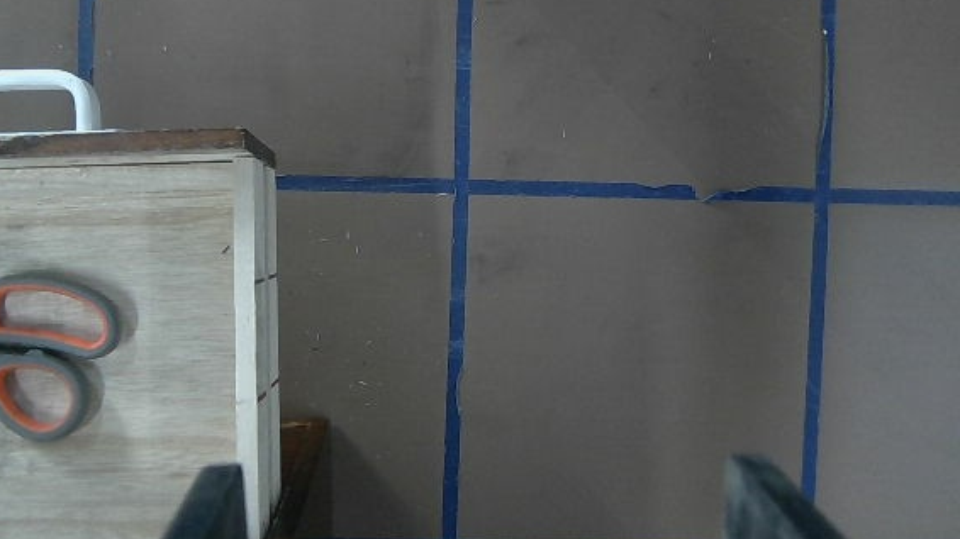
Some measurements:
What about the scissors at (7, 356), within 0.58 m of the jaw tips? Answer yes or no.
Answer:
yes
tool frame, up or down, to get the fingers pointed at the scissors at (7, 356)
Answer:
down
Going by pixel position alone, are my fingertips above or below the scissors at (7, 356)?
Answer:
below
